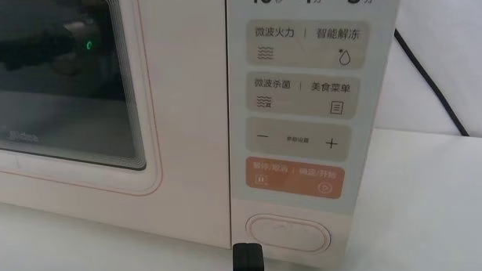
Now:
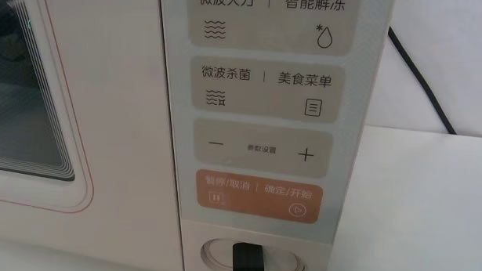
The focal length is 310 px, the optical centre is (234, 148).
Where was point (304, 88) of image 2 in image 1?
[330, 94]
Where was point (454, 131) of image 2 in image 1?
[466, 134]
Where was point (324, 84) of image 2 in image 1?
[344, 91]
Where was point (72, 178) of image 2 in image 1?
[144, 168]
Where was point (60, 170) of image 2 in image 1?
[134, 162]
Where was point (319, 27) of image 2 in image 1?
[340, 51]
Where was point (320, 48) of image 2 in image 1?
[341, 65]
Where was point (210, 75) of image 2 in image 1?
[260, 85]
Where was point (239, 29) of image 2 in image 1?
[283, 52]
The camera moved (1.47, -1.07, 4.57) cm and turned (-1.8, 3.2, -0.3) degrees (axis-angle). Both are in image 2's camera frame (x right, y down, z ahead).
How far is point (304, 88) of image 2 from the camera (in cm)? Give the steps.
In image 1: (330, 94)
Lens distortion: small
Corrected for the turn = (330, 94) rotated by (1.8, -3.2, 0.3) degrees = (312, 85)
Shift in x = 312 - 304 = 8 px, too small to triangulate
Estimated depth ~ 11.6 cm
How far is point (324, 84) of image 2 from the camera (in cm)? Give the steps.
In image 1: (344, 91)
Lens distortion: small
Corrected for the turn = (344, 91) rotated by (1.8, -3.2, 0.3) degrees = (326, 83)
Shift in x = 326 - 324 = 2 px, too small to triangulate
Estimated depth ~ 11.4 cm
